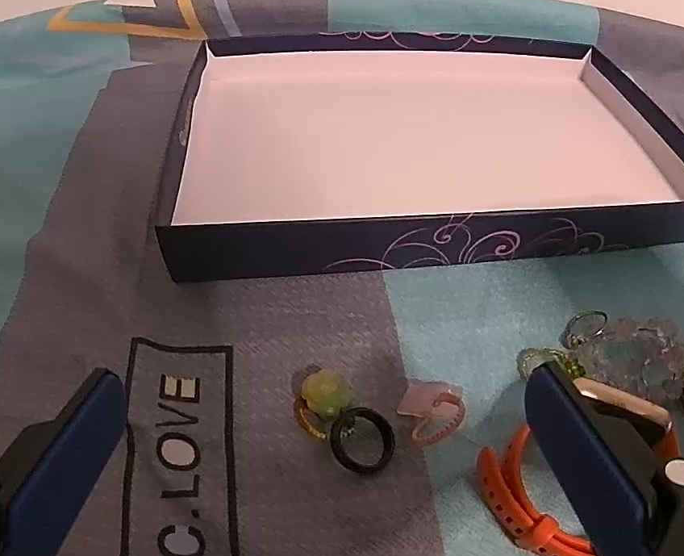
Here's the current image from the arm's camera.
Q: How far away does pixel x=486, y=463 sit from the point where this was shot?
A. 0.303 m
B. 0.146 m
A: B. 0.146 m
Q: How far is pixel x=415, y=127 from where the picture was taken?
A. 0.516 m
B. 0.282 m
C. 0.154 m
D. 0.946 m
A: B. 0.282 m
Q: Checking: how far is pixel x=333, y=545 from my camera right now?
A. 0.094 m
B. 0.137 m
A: B. 0.137 m
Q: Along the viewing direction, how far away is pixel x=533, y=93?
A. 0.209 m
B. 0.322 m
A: B. 0.322 m
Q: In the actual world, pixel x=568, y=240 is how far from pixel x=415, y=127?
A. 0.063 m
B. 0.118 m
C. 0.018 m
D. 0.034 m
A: B. 0.118 m
